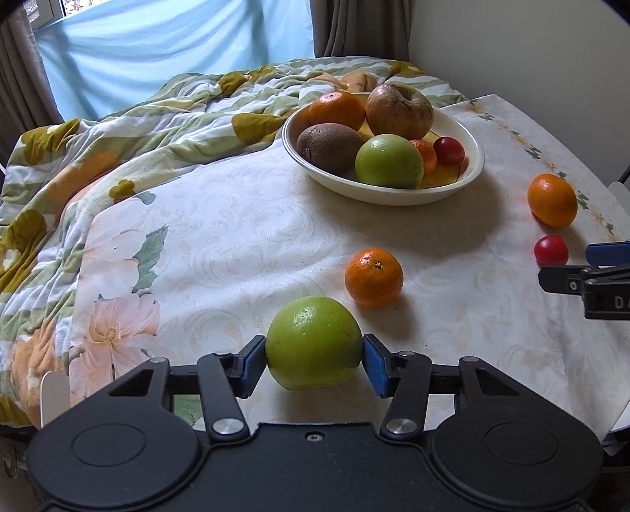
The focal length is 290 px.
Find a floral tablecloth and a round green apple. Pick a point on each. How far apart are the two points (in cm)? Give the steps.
Floral tablecloth: at (236, 236), depth ≈ 22.8 cm
Round green apple: at (314, 347), depth ≈ 12.3 cm
Difference in the image plane ≈ 8.7 cm
Depth difference = 22.8 - 12.3 = 10.5 cm
Straight-line distance = sqrt(difference in the image plane^2 + depth difference^2) = sqrt(8.7^2 + 10.5^2) = 13.6 cm
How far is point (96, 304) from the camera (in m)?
0.198
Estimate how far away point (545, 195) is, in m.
0.202
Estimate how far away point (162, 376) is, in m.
0.082
